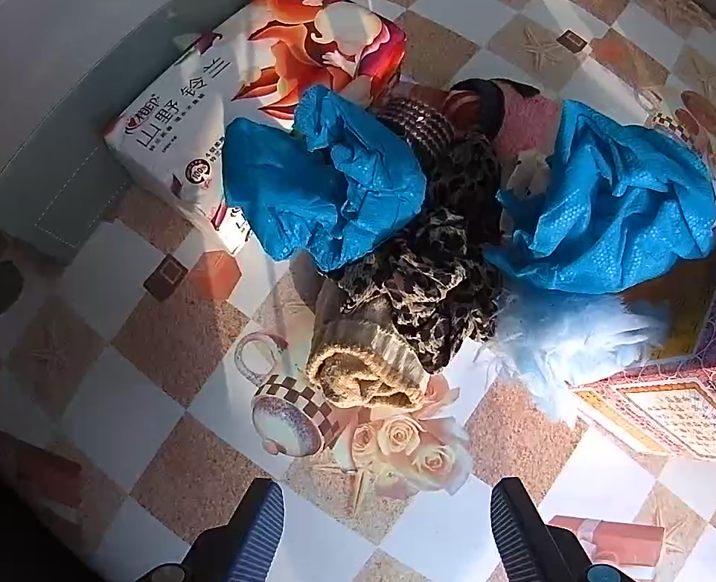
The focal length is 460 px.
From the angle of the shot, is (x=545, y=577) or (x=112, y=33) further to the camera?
(x=112, y=33)

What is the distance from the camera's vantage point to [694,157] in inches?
4.72

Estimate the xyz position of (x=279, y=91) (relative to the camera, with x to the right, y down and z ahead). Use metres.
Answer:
(-0.040, -0.101, 0.215)

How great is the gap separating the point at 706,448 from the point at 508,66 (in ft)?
0.917

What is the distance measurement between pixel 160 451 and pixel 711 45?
59.0 cm

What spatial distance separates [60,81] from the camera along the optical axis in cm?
18.7

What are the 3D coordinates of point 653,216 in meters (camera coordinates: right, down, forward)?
(0.089, -0.026, 0.119)

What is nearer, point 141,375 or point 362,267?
point 362,267

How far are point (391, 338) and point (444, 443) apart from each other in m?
0.076

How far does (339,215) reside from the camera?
0.641 feet

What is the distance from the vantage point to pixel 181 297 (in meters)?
0.259

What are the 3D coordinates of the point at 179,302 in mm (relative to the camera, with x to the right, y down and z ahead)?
(-105, 4, 258)

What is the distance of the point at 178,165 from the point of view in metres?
0.207

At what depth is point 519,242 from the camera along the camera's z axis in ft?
0.535

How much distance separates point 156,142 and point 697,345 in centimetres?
24.9

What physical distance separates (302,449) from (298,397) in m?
0.029

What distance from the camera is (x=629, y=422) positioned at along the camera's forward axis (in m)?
0.199

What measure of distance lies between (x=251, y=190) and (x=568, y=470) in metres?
0.226

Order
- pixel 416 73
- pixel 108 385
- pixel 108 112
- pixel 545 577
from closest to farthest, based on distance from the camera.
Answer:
pixel 545 577 < pixel 108 112 < pixel 108 385 < pixel 416 73

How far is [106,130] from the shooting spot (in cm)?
21.6

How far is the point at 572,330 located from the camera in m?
0.146

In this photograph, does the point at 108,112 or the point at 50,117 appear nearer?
the point at 50,117

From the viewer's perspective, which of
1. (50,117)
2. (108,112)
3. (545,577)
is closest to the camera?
(545,577)
